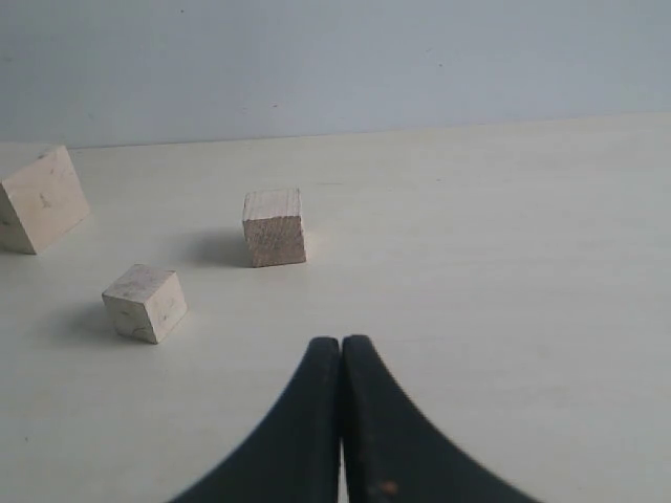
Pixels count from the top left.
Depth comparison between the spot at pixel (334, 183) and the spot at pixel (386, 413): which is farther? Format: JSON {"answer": "spot at pixel (334, 183)"}
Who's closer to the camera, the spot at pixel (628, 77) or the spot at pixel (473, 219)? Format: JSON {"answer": "spot at pixel (473, 219)"}
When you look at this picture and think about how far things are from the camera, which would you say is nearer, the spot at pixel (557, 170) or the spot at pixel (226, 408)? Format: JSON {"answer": "spot at pixel (226, 408)"}
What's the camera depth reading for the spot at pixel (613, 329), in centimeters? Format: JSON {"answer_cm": 36.3}
